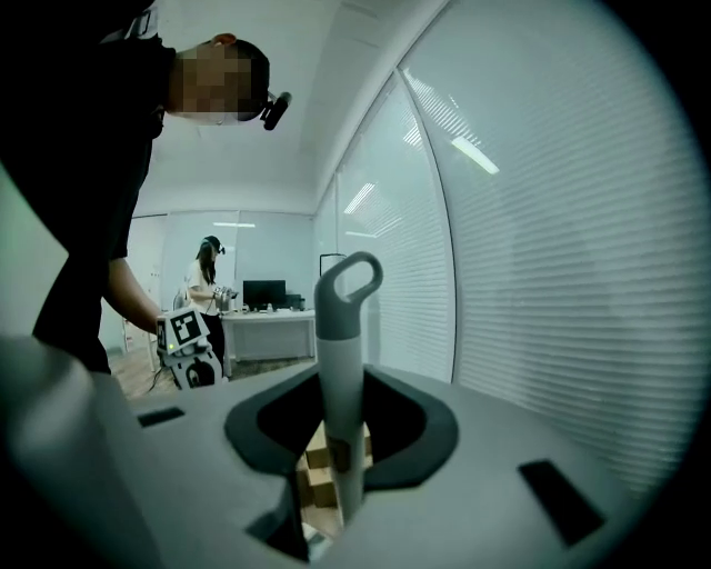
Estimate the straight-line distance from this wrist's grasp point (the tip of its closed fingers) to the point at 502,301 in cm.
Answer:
46.5

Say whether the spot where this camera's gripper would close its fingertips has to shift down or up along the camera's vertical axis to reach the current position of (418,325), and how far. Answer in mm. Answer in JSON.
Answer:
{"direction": "down", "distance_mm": 116}

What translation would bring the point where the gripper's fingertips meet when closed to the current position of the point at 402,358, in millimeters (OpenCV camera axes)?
(235, 298, 624)

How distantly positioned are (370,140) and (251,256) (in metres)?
2.09

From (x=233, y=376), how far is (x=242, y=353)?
0.49 metres

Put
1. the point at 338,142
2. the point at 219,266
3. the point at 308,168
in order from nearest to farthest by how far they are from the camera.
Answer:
the point at 338,142 → the point at 219,266 → the point at 308,168

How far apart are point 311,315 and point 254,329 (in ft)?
2.88

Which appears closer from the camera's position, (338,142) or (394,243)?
(394,243)

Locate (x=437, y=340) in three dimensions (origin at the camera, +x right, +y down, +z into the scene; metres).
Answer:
(0.301, 0.207, 0.554)

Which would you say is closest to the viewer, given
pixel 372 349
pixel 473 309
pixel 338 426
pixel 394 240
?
pixel 338 426

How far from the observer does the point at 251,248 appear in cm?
218.5

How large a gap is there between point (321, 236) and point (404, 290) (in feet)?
5.25

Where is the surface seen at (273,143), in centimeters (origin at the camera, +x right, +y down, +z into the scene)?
(-134.6, -235.0, 219.0)

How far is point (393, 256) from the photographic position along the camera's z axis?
2.596ft

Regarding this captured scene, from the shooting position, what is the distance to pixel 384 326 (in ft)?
2.86

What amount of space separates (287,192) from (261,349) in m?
2.40

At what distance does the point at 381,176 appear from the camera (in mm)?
848

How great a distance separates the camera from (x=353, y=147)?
1.17 m

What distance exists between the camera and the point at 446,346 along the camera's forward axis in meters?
0.51

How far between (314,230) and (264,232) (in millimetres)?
749

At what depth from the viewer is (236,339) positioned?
197.8cm

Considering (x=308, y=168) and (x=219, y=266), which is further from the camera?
(x=308, y=168)

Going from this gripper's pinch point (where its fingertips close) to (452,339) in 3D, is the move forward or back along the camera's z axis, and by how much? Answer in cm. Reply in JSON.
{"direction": "forward", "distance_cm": 38.1}

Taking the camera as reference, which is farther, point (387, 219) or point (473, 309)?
point (387, 219)

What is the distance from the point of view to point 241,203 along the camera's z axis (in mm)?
2140

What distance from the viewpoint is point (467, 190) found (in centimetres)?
42.2

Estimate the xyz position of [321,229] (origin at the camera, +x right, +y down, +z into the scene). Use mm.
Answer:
(-408, -683, 2053)
